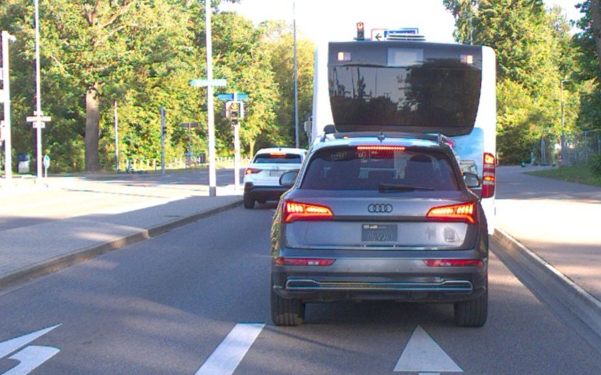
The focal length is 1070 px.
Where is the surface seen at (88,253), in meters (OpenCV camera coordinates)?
(-2.92, 0.87, 15.37)

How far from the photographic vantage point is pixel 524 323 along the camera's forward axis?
9427 millimetres

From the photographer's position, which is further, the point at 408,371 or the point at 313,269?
the point at 313,269

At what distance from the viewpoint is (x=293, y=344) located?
855cm

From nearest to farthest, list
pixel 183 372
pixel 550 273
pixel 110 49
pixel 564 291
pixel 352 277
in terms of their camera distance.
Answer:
pixel 183 372 → pixel 352 277 → pixel 564 291 → pixel 550 273 → pixel 110 49

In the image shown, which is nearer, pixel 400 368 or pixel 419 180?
pixel 400 368

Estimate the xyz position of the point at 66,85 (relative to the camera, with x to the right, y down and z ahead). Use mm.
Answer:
(-17239, -7255, 81542)

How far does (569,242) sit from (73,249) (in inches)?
271

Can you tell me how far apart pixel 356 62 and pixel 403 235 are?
6.06 m

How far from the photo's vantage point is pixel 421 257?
8.55 metres

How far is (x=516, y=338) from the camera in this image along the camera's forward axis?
863cm

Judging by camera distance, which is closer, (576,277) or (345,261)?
(345,261)

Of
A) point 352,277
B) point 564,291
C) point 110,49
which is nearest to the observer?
point 352,277

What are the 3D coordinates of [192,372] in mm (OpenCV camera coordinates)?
(-736, 1213, 7580)

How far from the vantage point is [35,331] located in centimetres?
911

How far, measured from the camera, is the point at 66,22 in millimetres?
70865

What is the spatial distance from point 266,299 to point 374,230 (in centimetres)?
253

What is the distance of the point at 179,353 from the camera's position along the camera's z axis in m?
8.16

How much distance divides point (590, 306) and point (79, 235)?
10041 millimetres

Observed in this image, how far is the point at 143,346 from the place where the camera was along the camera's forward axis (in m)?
8.56

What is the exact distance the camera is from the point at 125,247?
17.0 metres

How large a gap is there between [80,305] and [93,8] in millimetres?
62961

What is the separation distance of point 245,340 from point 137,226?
11.0 meters
